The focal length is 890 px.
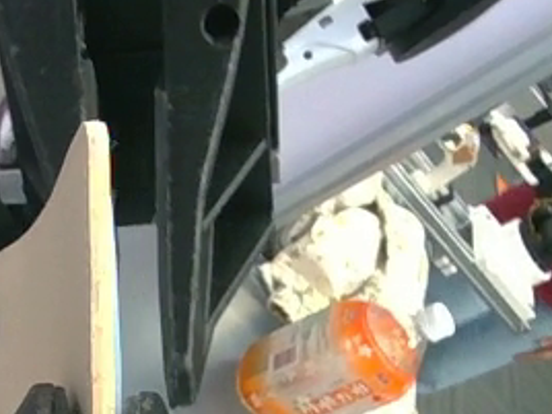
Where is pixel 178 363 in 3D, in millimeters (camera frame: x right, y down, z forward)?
(-20, 32, 181)

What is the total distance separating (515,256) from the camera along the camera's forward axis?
156.3cm

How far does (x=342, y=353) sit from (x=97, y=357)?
27.27 inches

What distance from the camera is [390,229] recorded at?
107.6 centimetres

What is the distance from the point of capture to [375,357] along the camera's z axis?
2.622 ft

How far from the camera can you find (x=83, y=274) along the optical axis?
0.441 ft

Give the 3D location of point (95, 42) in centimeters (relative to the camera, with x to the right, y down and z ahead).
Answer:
(-4.2, -3.8, 20.8)

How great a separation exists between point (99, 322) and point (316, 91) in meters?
0.790

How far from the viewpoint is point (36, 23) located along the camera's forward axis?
0.193m

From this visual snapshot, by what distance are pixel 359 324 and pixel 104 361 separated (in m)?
0.699

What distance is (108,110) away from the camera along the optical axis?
8.50 inches

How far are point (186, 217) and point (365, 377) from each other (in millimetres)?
640

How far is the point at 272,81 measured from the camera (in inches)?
9.14

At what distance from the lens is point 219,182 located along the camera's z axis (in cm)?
21.0

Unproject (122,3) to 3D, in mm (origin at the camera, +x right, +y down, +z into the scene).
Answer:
(-35, -46, 205)

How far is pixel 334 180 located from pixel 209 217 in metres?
0.758

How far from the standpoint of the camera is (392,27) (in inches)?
22.60
